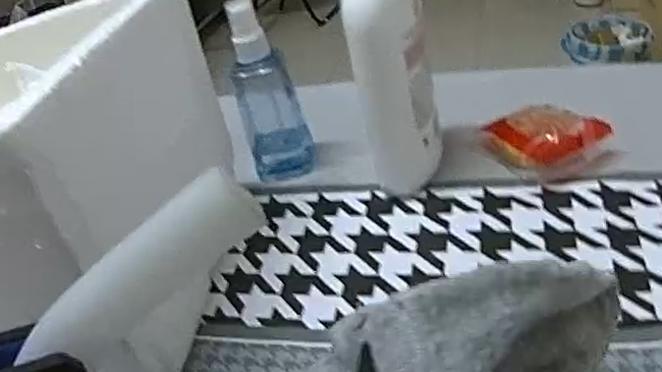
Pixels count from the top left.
Operator: Measured horizontally, which is nearer the right border of the photo: the sock near column 494, row 324 or the blue spray bottle near column 268, row 108? Return JSON.
Robot: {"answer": "the sock"}
Operator: With only the camera's flash as light, would the sock near column 494, row 324 receive more flash light than the blue spray bottle near column 268, row 108? Return JSON.
Robot: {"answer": "yes"}
Operator: If pixels are streamed from the bottom row upward, does the sock near column 494, row 324 arrive before the blue spray bottle near column 268, row 108? Return JSON.
Robot: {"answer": "yes"}
Operator: With x increasing toward the image's left edge, which of the blue spray bottle near column 268, row 108 or the red snack packet near column 548, row 137 has the larger x? Return JSON.
Robot: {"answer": "the blue spray bottle"}
Operator: If the white pump bottle near column 386, row 69 gets picked up only if it is not farther from the camera than the foam strip, does the white pump bottle near column 386, row 69 get picked up? Return JSON.
Robot: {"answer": "no"}
Operator: After swapping the positions of the sock near column 494, row 324 and the foam strip in an editor, which side of the foam strip is the sock near column 494, row 324 on, left or right? Return JSON.
Robot: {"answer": "left"}
